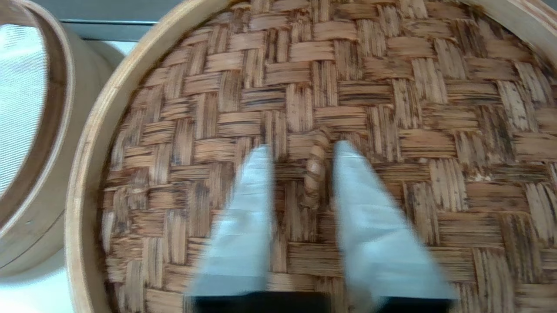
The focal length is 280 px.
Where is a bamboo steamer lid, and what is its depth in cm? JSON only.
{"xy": [37, 184], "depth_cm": 24.6}
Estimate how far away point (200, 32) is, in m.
0.210
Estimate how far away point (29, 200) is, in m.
0.245
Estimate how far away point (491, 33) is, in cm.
15.9
